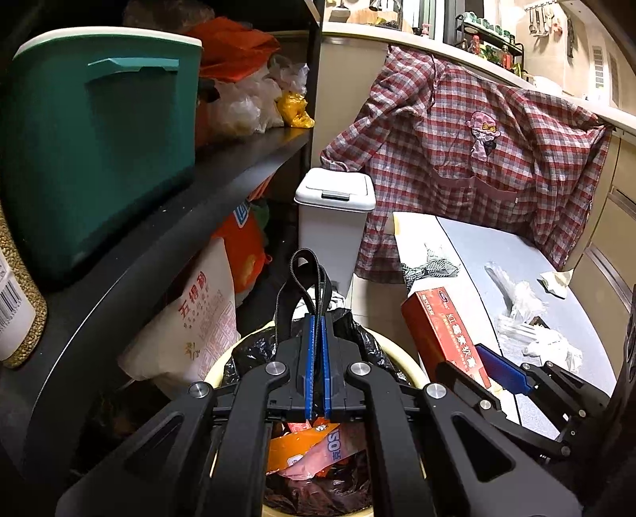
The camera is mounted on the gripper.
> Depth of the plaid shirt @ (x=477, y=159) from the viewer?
I'd estimate 22.7 inches.
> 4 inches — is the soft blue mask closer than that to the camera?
I can't find the soft blue mask in this picture.
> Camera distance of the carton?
That's 5.6 inches.
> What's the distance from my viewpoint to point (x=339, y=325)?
That's 11.3 inches.
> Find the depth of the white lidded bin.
I'd say 22.9 inches.
